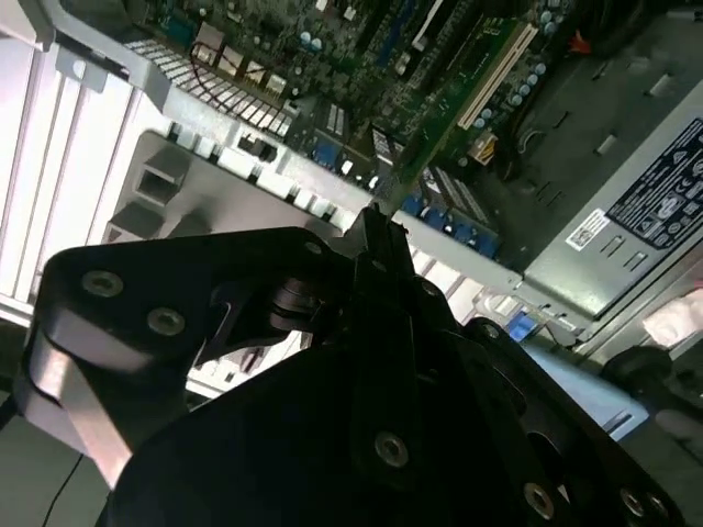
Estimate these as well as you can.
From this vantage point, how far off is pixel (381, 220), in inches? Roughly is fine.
6
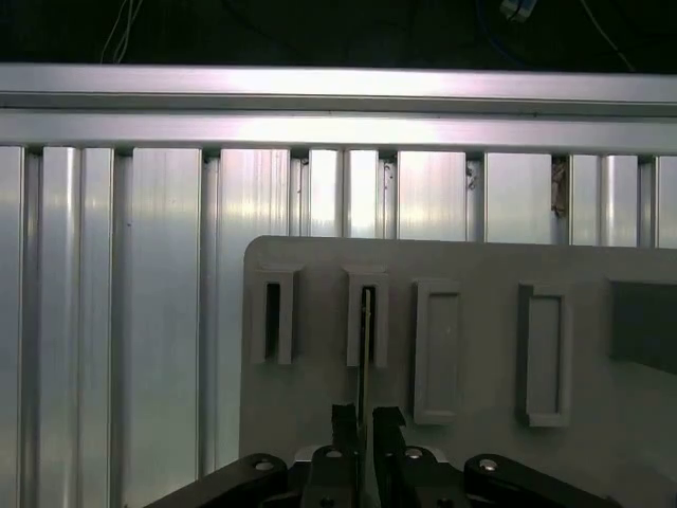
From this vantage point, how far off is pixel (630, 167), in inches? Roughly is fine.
7
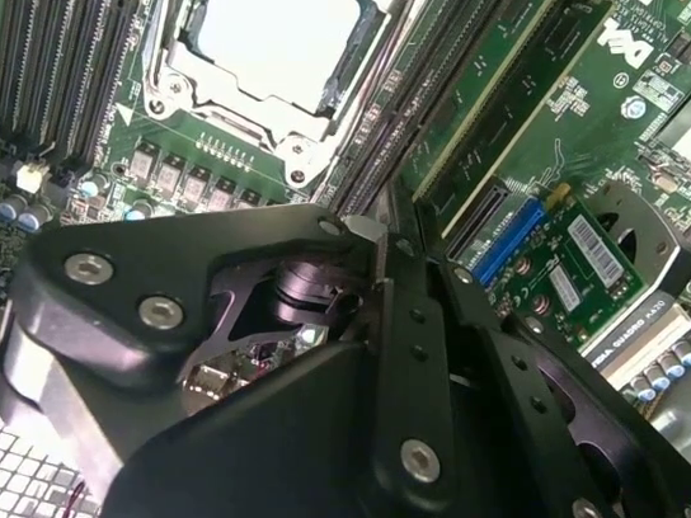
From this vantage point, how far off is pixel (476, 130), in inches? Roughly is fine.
7
